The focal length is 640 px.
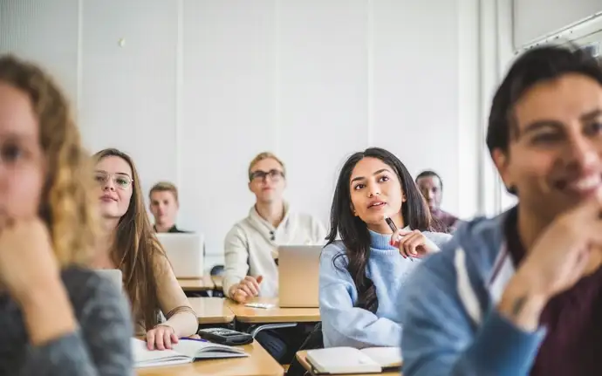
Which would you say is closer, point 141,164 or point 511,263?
point 511,263

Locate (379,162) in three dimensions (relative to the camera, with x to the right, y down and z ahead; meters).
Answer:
(0.32, -0.10, 2.61)

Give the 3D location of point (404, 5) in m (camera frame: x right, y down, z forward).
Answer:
(1.06, -1.87, 6.56)

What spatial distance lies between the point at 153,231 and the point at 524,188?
1.72m

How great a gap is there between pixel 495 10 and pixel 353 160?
15.3 feet

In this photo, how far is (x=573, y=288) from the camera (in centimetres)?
106

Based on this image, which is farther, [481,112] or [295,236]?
[481,112]

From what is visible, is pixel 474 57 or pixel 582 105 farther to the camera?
pixel 474 57

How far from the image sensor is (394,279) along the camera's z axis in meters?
2.49

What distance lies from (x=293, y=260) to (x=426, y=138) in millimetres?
3798

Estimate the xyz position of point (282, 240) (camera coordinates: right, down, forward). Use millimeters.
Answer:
(-131, 365, 4453)

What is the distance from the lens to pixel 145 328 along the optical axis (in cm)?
238

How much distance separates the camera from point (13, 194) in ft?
2.87

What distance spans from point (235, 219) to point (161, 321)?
12.1ft

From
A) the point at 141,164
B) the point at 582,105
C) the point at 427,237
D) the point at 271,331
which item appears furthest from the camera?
the point at 141,164

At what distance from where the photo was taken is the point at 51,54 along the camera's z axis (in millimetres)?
5965

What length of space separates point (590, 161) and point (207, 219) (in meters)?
5.30

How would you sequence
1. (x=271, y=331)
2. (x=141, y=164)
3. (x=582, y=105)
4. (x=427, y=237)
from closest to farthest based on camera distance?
(x=582, y=105) → (x=427, y=237) → (x=271, y=331) → (x=141, y=164)

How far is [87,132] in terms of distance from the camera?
3.33ft

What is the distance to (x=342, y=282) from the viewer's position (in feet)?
7.91

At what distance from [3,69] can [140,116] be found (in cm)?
526

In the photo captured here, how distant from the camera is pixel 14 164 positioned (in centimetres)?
88

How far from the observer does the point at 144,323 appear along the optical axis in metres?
2.40
